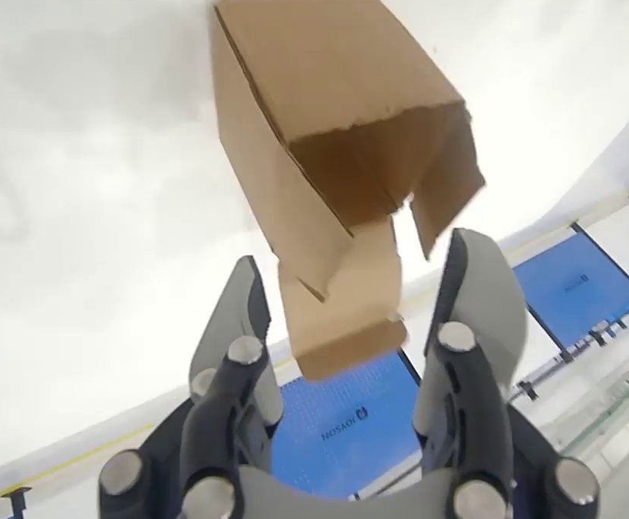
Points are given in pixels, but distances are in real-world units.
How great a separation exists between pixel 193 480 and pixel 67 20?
0.519 feet

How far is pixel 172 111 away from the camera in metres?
0.180

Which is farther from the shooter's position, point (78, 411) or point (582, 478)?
point (78, 411)

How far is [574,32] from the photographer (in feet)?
0.867

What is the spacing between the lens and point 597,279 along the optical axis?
13.144 feet

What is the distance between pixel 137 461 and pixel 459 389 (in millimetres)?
65

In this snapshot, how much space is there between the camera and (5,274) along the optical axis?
21.1cm

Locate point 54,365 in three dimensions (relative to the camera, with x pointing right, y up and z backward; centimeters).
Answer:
(-21.3, -8.8, -30.8)

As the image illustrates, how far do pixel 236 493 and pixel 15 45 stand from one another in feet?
0.544

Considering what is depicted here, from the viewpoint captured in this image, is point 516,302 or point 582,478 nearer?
point 582,478

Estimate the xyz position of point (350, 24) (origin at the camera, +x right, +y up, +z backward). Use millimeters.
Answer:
(17, 101, -156)

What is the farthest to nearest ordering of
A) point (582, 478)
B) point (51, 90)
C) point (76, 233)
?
1. point (76, 233)
2. point (51, 90)
3. point (582, 478)

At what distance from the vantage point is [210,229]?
0.265 meters

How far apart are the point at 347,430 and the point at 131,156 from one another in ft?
10.278

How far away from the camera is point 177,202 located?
229mm

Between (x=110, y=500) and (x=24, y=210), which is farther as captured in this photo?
(x=24, y=210)

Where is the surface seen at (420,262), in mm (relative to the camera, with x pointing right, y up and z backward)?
(165, -6, -535)

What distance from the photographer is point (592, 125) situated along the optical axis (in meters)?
0.429

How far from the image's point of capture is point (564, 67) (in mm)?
299

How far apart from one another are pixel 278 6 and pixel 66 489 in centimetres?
340.3

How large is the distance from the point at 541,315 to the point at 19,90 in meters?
4.498

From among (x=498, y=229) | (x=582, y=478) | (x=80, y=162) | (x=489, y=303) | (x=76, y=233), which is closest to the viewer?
(x=582, y=478)

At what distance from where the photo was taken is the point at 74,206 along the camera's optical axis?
0.197 meters
